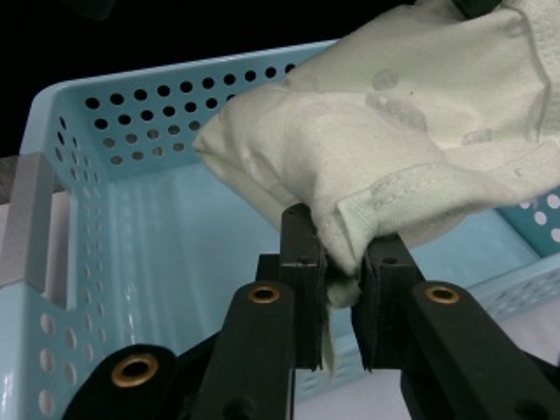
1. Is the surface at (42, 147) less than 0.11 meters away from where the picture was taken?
nope
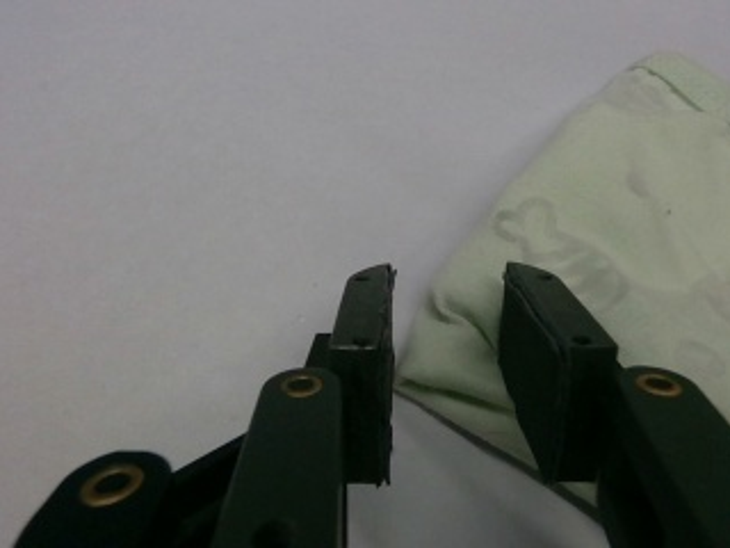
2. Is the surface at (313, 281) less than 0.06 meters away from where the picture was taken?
nope
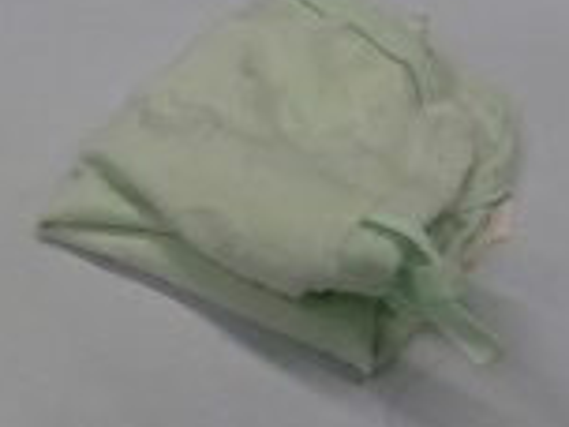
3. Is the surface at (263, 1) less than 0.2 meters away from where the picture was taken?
nope
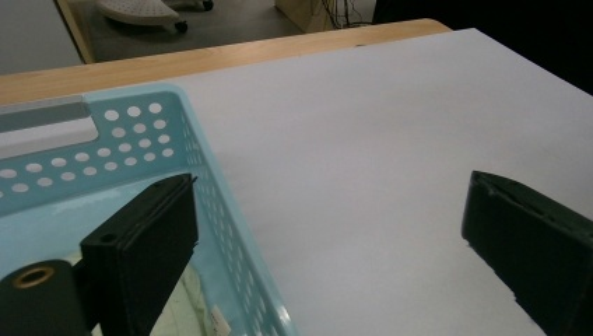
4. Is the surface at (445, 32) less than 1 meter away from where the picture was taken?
yep
